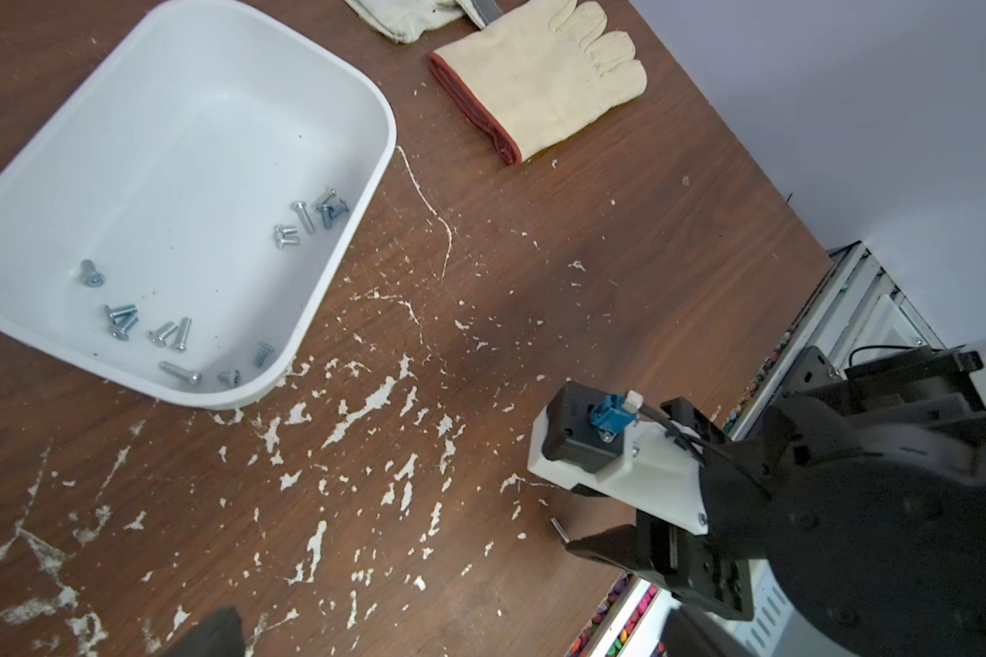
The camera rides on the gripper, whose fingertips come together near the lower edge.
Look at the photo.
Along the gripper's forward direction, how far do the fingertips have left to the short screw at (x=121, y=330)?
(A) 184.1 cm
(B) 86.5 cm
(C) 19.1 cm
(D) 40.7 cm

C

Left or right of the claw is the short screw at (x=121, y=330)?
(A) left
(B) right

A

